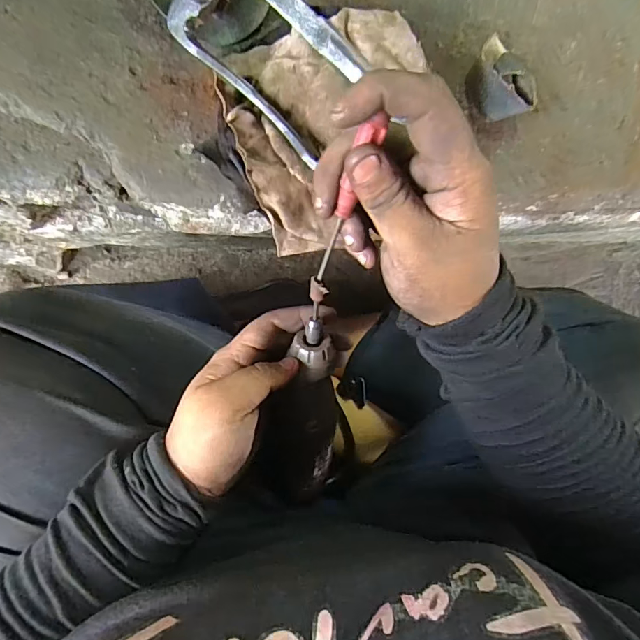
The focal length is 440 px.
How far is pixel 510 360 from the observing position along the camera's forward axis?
22.2cm

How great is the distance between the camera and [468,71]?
35.1 centimetres

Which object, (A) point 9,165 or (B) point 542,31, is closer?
(A) point 9,165

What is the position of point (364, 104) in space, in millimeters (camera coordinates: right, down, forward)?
(17, -81, 167)

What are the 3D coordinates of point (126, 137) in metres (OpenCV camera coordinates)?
(-0.133, -0.125, 0.305)

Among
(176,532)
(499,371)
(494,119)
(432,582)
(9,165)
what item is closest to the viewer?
(432,582)

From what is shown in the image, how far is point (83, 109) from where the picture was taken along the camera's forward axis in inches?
11.87

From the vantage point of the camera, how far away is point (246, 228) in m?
0.35

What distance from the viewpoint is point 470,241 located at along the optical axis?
0.618 feet

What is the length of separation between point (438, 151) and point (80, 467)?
0.845 ft

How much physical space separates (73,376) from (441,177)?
0.24m

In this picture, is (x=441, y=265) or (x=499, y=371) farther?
(x=499, y=371)

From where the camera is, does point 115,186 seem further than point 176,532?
Yes

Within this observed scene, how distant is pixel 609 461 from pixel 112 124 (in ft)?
1.21

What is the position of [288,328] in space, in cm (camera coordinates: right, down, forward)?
(-2.1, 0.6, 28.8)

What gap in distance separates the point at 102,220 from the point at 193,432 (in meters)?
0.27

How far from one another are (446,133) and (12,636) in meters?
0.30

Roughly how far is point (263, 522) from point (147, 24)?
0.37 metres

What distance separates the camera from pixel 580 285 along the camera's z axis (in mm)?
625

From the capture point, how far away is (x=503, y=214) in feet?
1.22

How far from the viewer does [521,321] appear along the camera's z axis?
22.1cm

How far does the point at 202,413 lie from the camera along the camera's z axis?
0.25 metres

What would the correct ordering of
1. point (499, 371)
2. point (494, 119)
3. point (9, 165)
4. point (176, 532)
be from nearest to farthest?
point (499, 371) → point (176, 532) → point (9, 165) → point (494, 119)
